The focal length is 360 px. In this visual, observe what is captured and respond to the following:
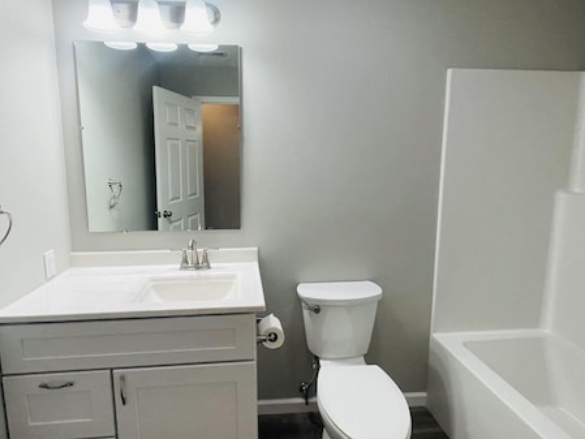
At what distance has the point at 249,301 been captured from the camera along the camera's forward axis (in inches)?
52.4

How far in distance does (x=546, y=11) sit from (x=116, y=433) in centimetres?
265

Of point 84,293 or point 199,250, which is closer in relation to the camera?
point 84,293

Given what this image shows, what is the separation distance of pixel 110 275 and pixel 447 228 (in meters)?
1.67

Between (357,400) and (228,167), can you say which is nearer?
(357,400)

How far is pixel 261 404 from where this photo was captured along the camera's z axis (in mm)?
1970

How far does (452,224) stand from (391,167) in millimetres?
435

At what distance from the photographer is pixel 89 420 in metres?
1.29

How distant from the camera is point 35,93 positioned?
1.39 meters

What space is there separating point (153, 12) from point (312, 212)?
1.13 metres

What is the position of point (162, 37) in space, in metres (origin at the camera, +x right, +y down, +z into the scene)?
(-0.60, -0.84, 1.59)

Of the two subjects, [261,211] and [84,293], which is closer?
[84,293]

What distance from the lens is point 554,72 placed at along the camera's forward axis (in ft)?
6.05

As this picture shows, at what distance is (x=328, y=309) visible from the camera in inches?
68.7

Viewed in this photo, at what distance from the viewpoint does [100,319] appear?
122cm

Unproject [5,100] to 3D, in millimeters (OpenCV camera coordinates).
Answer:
(-1011, -419, 1203)

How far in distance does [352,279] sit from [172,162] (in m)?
1.08

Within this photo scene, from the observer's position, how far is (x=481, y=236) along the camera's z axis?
194cm

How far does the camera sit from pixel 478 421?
1652 millimetres

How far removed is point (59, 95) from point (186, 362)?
1306 millimetres

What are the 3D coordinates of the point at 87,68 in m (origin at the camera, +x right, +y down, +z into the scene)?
(-0.93, -0.69, 1.57)
